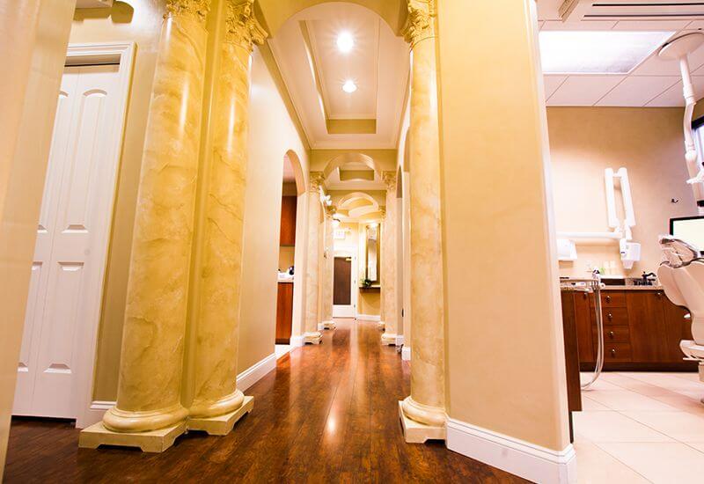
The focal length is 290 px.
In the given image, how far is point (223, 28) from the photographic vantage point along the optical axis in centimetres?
195

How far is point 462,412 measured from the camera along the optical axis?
148 centimetres

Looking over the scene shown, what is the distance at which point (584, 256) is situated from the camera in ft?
12.9

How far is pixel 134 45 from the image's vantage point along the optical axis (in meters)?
1.94

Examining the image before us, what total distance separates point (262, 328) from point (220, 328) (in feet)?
3.68

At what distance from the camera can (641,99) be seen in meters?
4.07

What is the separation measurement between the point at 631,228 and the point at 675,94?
1900 mm

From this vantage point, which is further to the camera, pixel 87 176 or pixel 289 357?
pixel 289 357

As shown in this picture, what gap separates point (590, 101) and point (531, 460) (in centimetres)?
483

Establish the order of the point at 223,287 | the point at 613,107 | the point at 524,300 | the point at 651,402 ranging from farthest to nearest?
1. the point at 613,107
2. the point at 651,402
3. the point at 223,287
4. the point at 524,300

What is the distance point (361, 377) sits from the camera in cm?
282

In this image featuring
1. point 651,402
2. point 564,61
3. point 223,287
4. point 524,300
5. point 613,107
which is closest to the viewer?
point 524,300

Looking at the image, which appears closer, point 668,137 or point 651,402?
point 651,402

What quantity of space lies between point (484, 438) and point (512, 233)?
3.19 ft

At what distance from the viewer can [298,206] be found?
15.7 feet

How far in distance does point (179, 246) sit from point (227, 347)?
25.8 inches

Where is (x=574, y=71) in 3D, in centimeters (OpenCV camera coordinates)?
(277, -212, 367)

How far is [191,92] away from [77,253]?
4.02 feet

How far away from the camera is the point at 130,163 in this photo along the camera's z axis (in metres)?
1.84

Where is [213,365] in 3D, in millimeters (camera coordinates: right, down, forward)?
(-803, 717, 1710)

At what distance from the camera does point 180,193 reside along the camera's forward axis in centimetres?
167

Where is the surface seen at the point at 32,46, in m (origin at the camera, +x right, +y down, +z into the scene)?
(-0.71, -0.44, 0.66)

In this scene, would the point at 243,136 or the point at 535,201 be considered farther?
the point at 243,136
